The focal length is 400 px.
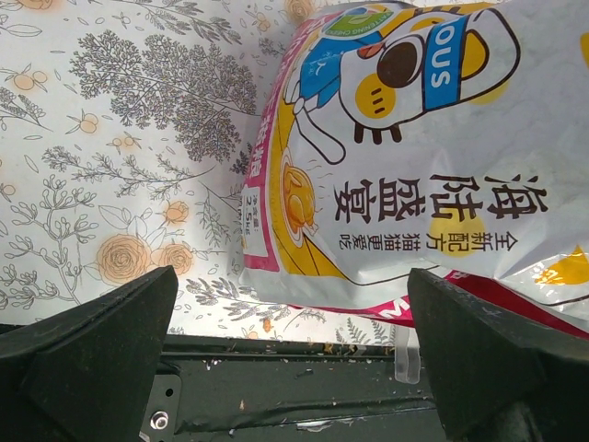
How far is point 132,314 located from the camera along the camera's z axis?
0.11 metres

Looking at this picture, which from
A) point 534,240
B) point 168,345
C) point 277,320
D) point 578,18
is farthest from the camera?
point 277,320

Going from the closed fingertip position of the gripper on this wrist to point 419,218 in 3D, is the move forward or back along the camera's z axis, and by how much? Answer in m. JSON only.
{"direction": "forward", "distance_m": 0.050}

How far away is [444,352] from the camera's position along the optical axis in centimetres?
11.2

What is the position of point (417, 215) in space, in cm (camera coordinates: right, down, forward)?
(6.2, -0.3, 20.0)

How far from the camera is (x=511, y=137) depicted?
0.548ft

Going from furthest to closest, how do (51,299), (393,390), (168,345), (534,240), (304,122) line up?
(393,390), (168,345), (51,299), (304,122), (534,240)

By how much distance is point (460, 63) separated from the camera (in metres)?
0.17

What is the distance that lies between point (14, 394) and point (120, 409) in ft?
0.14

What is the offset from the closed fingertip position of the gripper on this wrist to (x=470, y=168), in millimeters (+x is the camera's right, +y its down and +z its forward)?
(85, -45, 38)

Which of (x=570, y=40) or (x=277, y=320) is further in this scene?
(x=277, y=320)

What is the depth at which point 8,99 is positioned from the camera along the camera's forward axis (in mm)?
271

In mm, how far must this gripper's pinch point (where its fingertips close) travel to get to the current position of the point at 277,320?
247

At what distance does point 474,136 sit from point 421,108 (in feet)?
0.10

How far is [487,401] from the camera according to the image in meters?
0.09

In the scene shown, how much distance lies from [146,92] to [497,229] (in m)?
0.28

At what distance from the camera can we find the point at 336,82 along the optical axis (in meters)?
0.23

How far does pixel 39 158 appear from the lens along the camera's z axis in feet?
0.92

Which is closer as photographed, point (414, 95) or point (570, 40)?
point (570, 40)

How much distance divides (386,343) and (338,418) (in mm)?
102

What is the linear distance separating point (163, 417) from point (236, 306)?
0.11m

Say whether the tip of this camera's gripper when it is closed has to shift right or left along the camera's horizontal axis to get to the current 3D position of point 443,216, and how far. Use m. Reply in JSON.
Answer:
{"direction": "right", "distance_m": 0.074}

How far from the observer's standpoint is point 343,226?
0.748 feet

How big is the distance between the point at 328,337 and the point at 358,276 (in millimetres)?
203

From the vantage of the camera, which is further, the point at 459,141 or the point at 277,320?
the point at 277,320

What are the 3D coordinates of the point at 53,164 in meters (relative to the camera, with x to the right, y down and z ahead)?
(-0.173, -0.041, 0.284)

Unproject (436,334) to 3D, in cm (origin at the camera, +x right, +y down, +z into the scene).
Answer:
(4.3, 3.4, 11.9)
